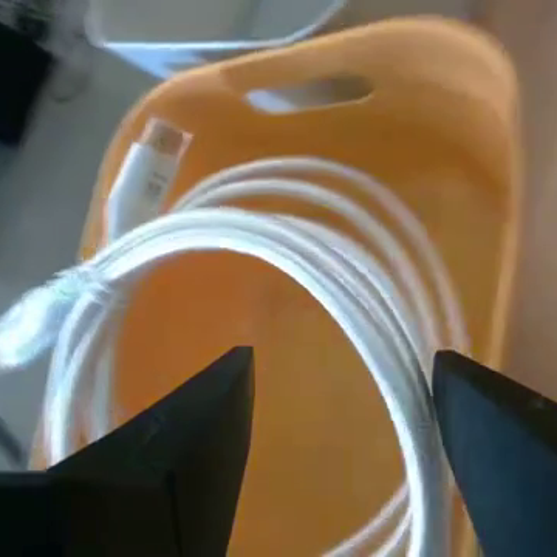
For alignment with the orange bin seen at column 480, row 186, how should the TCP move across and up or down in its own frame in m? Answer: right by 0.054 m; up by 0.027 m
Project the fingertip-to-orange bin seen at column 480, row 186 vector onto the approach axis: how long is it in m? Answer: 0.081 m
